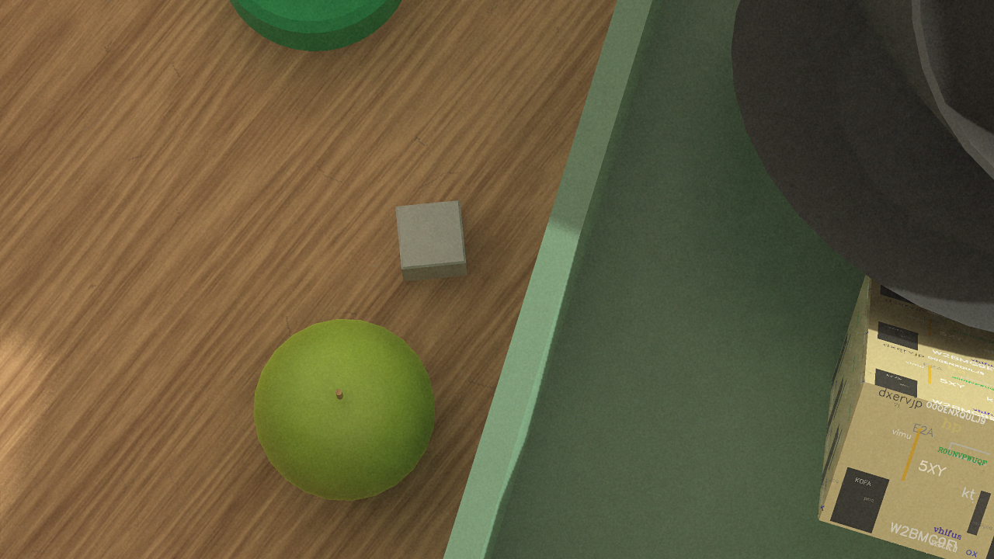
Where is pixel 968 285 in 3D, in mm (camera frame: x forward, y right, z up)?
(1082, 179, -2)

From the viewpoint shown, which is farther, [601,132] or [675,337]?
[675,337]

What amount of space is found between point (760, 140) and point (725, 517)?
17.3cm

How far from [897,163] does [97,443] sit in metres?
0.349

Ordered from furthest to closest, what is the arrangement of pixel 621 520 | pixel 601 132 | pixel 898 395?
pixel 621 520
pixel 601 132
pixel 898 395

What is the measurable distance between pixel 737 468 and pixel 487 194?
15.7 cm

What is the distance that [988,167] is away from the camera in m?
1.016

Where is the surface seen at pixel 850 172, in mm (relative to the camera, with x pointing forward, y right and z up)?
(1108, 138, 42)

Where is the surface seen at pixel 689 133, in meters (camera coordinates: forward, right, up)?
(1.209, 0.082, 0.062)

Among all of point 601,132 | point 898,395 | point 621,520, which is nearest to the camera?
point 898,395

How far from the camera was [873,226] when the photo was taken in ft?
3.577

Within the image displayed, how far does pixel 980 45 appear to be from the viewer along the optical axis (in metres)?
1.118

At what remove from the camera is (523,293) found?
3.931ft

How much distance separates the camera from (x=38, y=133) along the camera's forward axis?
47.73 inches

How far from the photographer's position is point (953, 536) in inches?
40.48

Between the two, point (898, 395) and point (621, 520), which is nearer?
point (898, 395)

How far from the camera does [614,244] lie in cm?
119.9

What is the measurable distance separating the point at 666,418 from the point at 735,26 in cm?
17.1

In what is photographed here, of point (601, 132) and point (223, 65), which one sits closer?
point (601, 132)

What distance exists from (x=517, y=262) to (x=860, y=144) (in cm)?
16.3

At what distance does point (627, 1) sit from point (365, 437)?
19.9 centimetres

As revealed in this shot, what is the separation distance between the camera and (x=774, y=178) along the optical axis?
1084 millimetres

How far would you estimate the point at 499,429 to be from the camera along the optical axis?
3.496 feet
